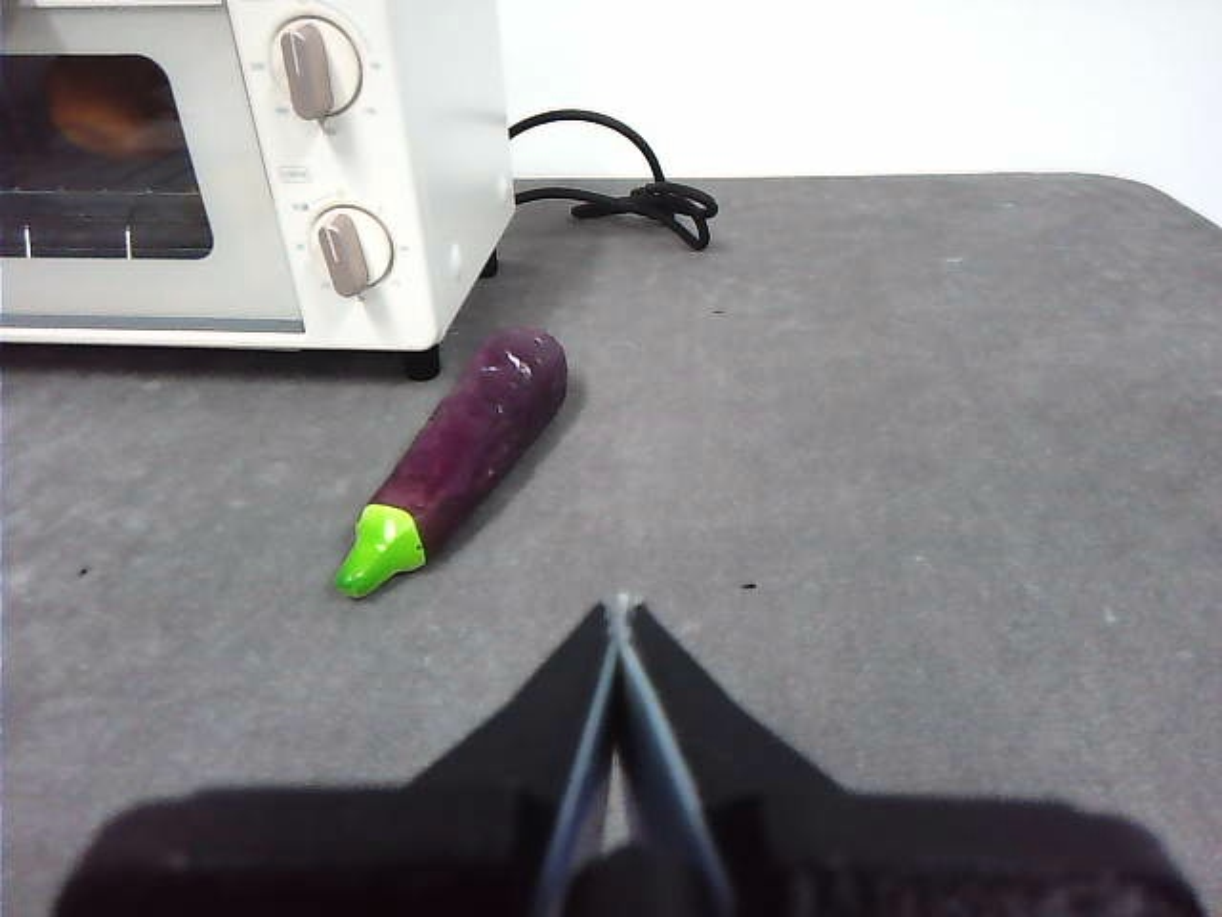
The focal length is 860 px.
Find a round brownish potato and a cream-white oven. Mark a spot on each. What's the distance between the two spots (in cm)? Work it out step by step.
Round brownish potato: pixel (111, 104), depth: about 36.3 cm
Cream-white oven: pixel (235, 172), depth: about 37.3 cm
Difference across the image: about 5.5 cm
Depth difference = 37.3 - 36.3 = 1.0 cm
Straight-line distance = sqrt(difference across the image^2 + depth difference^2) = sqrt(5.5^2 + 1.0^2) = 5.6 cm
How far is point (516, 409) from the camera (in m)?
0.36
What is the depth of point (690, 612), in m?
0.30
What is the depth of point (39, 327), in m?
0.42
